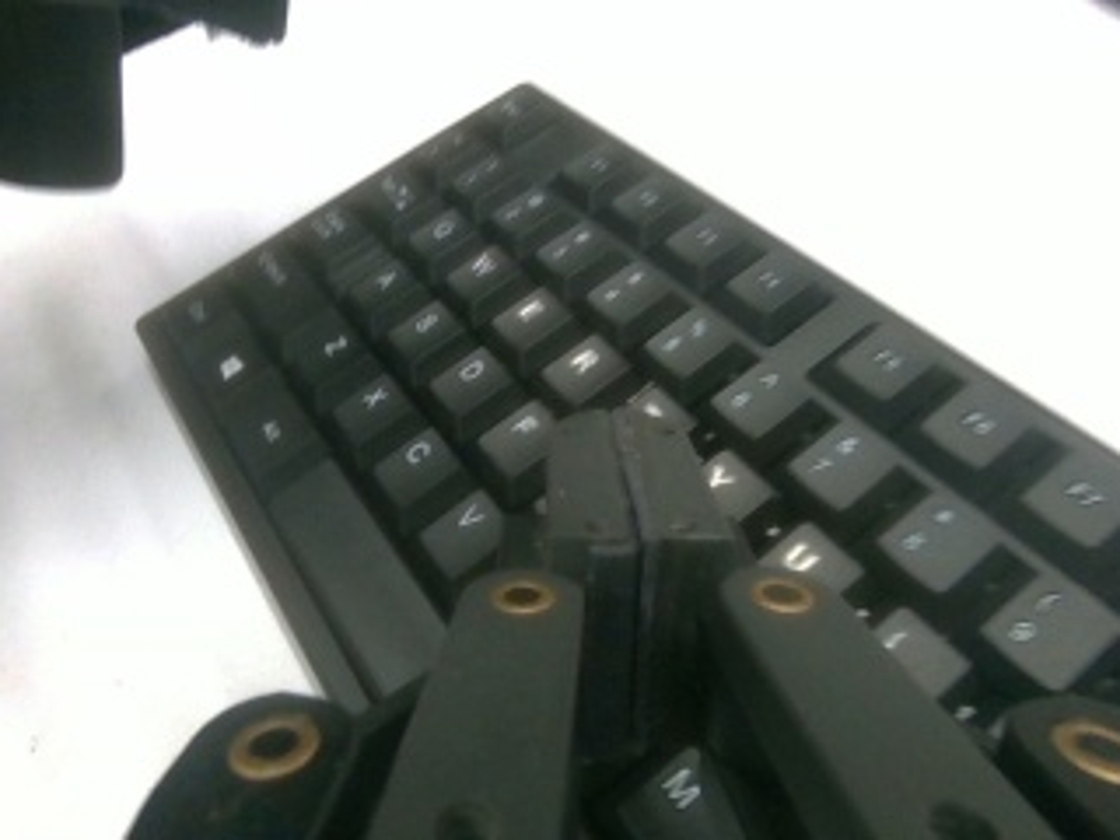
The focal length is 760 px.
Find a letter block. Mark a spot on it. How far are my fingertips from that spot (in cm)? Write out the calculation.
Where the fingertips would meet: at (601, 464), depth ≈ 11.2 cm
Letter block: at (572, 376), depth ≈ 15.1 cm
Forward = object depth - fingertip depth = 15.1 - 11.2 = 3.9 cm
Right of the fingertips ≈ -0.3 cm
Down from the fingertips ≈ -1.5 cm
Straight-line distance = sqrt(forward^2 + right^2 + down^2) = sqrt(3.9^2 + (-0.3)^2 + (-1.5)^2) = 4.2 cm
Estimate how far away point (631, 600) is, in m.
0.076
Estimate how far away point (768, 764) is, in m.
0.061
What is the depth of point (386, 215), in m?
0.190
